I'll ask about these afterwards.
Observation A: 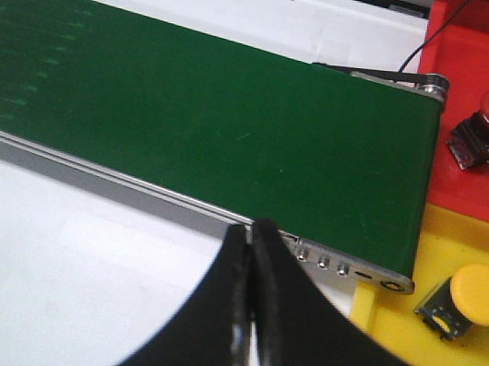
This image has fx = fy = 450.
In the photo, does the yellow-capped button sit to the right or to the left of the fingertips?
right
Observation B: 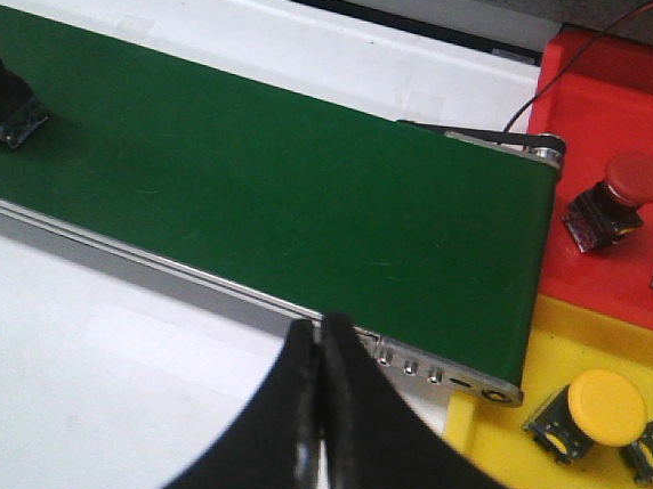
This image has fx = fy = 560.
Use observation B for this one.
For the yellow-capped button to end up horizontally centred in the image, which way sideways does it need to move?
left
